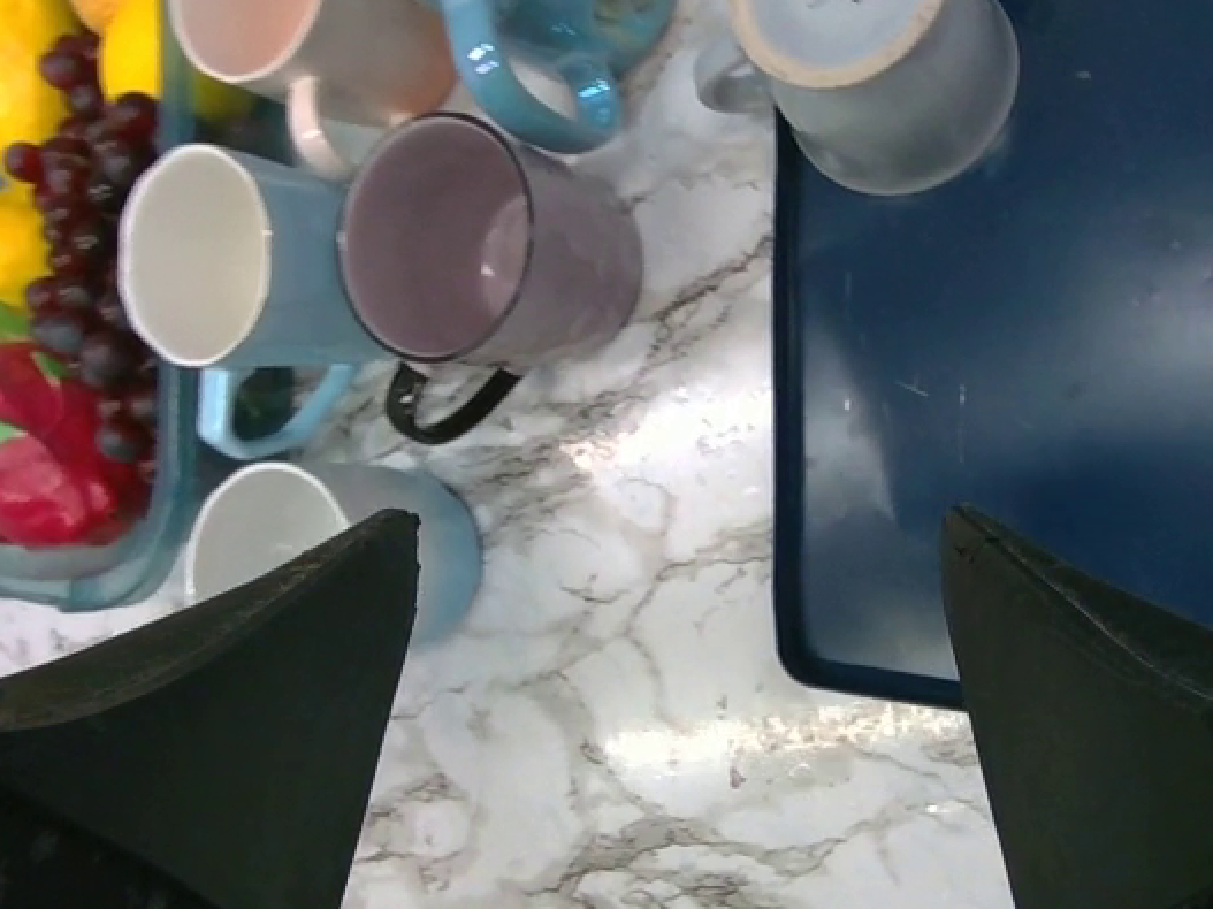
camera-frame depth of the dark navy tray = 307 millimetres.
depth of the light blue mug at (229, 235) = 361 millimetres.
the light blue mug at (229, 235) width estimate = 84 millimetres.
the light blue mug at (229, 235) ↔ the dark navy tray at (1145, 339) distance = 350 millimetres.
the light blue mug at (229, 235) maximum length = 123 millimetres.
